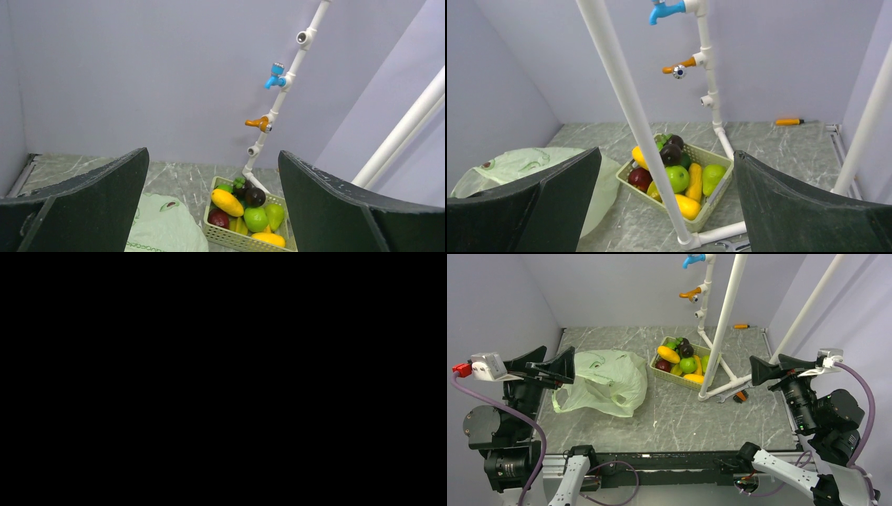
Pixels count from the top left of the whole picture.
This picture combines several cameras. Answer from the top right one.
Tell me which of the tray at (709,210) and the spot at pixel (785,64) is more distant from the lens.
the spot at pixel (785,64)

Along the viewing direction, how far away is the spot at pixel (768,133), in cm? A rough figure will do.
79 cm

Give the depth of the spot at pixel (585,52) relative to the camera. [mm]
830 mm

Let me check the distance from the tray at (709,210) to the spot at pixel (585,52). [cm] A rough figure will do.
68 cm

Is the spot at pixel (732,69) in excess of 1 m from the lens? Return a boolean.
false

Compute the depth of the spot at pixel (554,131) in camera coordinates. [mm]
1108 mm

